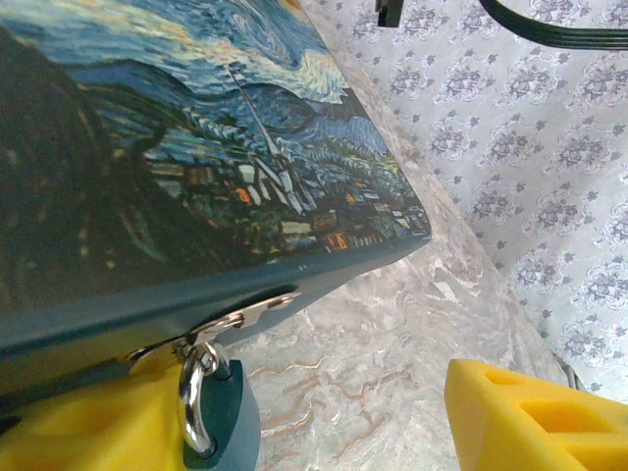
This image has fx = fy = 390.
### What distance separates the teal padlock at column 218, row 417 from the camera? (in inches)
Approximately 3.3in.

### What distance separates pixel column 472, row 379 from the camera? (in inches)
Approximately 3.1in.

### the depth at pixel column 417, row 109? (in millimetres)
Approximately 602mm.

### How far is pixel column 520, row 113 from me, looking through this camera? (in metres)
Approximately 0.534m.

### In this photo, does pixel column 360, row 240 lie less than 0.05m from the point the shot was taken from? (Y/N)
N.

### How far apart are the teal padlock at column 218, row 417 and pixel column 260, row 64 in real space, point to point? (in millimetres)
Approximately 86mm.

